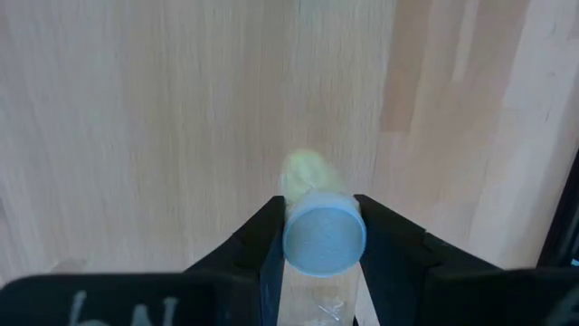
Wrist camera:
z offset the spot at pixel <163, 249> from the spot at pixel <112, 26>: 3.6 centimeters
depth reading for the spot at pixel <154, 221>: 15.9 centimeters
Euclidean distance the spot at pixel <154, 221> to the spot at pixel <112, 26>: 9.7 centimeters
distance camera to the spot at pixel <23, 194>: 15.0 centimeters
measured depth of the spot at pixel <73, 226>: 15.7 centimeters
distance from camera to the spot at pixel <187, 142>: 14.7 centimeters
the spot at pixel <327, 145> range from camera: 15.1 centimeters
